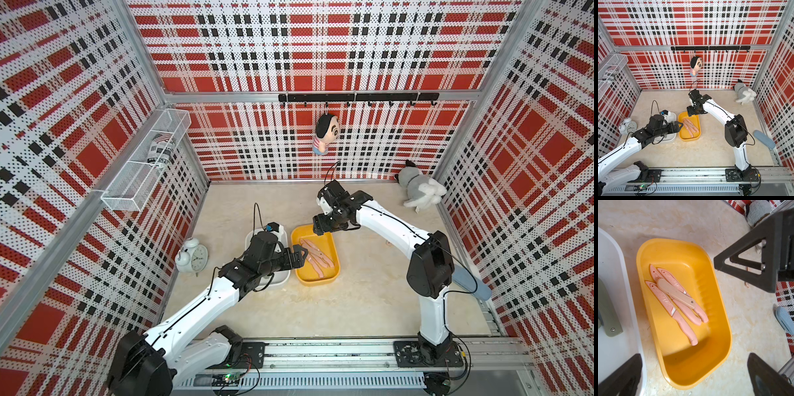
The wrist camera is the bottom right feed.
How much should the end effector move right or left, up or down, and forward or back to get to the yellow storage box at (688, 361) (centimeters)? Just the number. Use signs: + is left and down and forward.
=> (1.1, 13.8, 9.2)
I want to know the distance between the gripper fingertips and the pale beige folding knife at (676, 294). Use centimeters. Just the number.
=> 16.9
